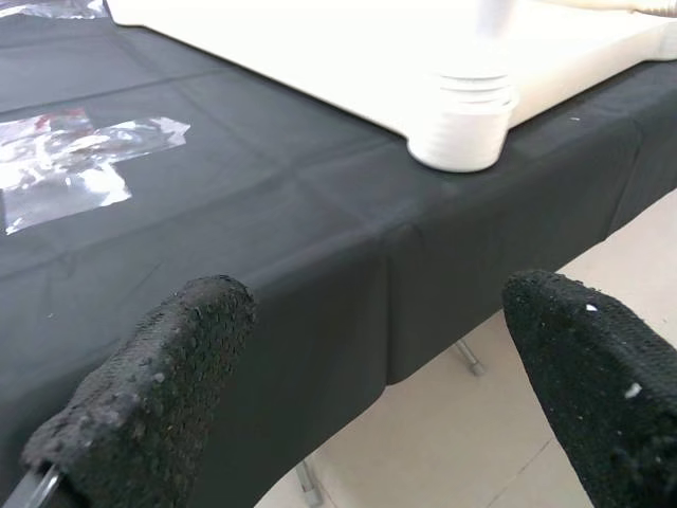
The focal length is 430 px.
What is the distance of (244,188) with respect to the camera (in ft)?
0.821

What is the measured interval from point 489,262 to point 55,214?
0.839 ft

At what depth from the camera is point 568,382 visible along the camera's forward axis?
0.077 metres

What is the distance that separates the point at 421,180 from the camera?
258mm

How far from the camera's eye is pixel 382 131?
306mm

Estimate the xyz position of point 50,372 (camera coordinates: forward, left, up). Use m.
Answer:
(0.160, 0.109, -0.045)

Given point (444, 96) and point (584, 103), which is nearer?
point (444, 96)

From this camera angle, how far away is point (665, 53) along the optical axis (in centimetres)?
39.2

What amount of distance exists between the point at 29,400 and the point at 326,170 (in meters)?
0.185

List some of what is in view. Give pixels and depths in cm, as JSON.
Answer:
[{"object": "socket", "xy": [462, 127], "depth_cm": 24.0}]

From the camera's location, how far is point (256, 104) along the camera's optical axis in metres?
0.339

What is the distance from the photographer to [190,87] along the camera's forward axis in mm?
366

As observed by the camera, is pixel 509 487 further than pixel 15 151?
Yes

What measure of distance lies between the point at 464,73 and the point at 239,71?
0.248 metres

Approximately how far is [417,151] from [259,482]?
21.1cm

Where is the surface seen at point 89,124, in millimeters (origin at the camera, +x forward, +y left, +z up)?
(310, 182, 94)

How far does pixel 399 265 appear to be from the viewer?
0.231 m

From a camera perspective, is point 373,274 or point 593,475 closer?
point 593,475
